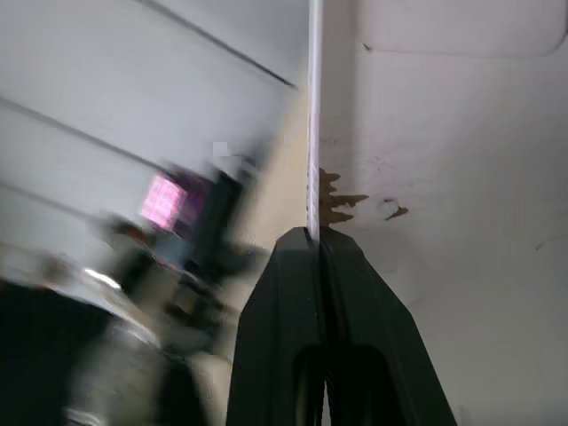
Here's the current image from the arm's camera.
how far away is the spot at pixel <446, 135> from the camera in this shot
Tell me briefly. That's 4.9 inches.
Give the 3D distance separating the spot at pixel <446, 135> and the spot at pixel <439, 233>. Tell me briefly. roughly 1.4 inches
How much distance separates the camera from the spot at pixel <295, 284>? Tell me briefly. The spot at pixel <295, 284> sits about 2.7 inches away.
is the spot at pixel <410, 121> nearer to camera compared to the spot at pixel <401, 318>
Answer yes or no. no
